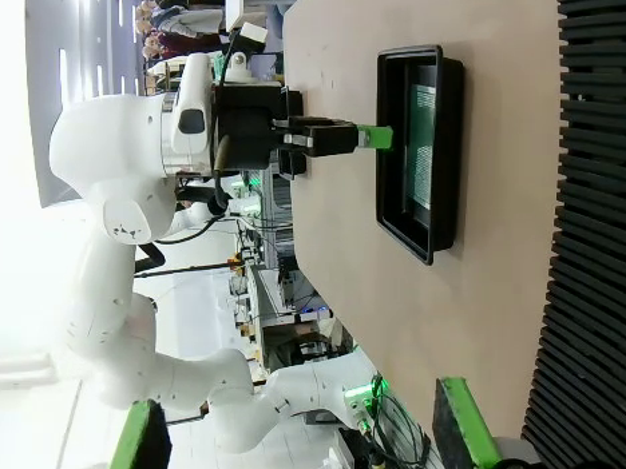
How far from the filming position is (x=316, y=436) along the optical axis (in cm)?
344.7

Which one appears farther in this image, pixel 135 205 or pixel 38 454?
pixel 38 454

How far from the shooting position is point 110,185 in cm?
44.1

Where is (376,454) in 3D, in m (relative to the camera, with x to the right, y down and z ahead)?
(0.148, 0.515, 1.048)

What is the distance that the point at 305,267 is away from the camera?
107.0 cm

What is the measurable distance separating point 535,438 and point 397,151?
320 mm

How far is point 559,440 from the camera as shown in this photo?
26.9cm

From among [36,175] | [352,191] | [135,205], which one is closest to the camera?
[135,205]

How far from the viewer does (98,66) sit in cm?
563.0

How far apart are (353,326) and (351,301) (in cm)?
4.1

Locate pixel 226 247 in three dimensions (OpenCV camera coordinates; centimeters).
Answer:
(-58.4, 8.7, 325.3)

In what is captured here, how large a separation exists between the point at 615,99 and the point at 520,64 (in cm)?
10.8

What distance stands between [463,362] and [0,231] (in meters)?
4.268

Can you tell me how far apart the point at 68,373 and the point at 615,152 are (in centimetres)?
474.5

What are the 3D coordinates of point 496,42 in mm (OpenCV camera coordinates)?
(137, -148, 331)

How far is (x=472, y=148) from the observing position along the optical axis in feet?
1.266

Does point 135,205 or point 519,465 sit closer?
point 519,465

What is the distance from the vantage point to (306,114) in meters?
0.905

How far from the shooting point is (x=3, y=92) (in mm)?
3380

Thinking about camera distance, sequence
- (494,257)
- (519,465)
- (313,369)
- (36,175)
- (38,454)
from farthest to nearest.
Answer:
(36,175)
(38,454)
(313,369)
(494,257)
(519,465)

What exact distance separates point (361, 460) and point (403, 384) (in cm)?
68.8

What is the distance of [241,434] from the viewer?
99.7cm

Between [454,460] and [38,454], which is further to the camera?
[38,454]
